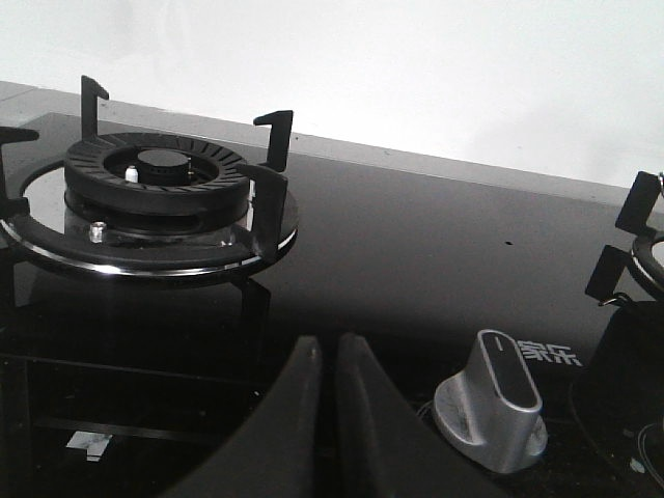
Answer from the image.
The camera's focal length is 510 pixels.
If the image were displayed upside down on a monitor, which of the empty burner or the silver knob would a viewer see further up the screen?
The silver knob.
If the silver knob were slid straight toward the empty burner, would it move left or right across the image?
Left.
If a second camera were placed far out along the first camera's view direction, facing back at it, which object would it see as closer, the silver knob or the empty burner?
The empty burner.
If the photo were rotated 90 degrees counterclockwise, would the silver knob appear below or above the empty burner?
Above.
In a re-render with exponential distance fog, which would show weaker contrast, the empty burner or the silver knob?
The empty burner.
